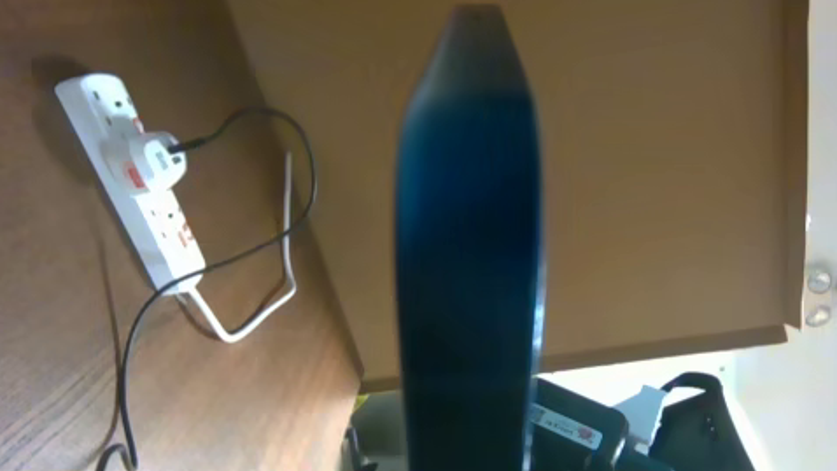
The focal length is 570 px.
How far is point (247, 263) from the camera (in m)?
0.73
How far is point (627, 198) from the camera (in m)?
0.90
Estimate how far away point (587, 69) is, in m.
0.82
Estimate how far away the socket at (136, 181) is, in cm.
49.3
